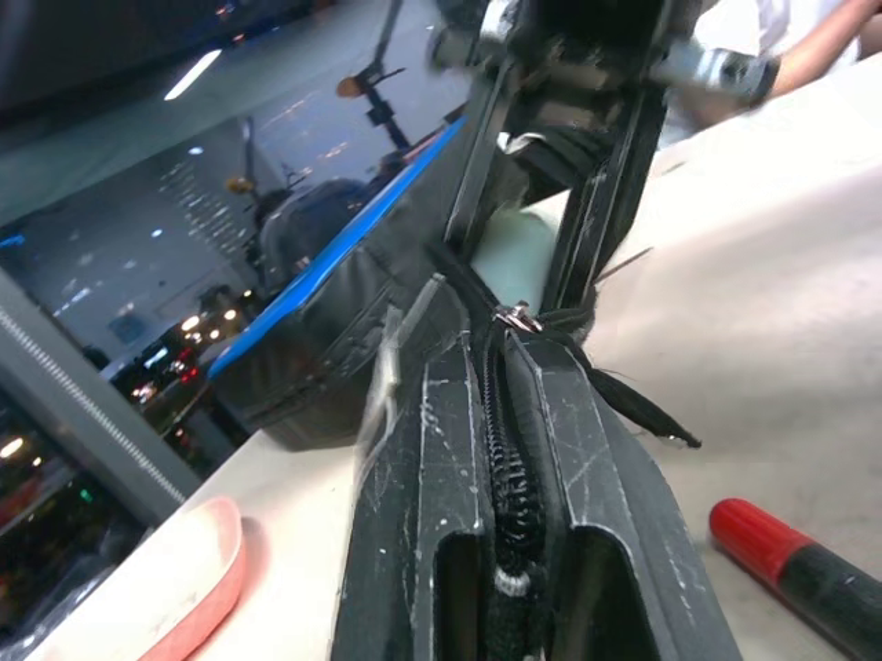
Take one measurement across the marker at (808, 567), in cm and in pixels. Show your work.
Physical size ~ 1.8 cm
Edge pixels: (784, 600), (824, 548)
Size in pixels = sqrt((824 - 784)**2 + (600 - 548)**2) = 66 px
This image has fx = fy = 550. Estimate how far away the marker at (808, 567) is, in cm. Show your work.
Depth = focal length * physical size / size in pixels = 550 * 1.8 / 66 = 15.0 cm
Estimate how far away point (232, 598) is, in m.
0.305
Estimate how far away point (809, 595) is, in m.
0.141
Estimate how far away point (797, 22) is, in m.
0.892
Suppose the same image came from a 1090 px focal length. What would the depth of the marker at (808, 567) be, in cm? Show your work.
Depth = focal length * physical size / size in pixels = 1090 * 1.8 / 66 = 29.7 cm
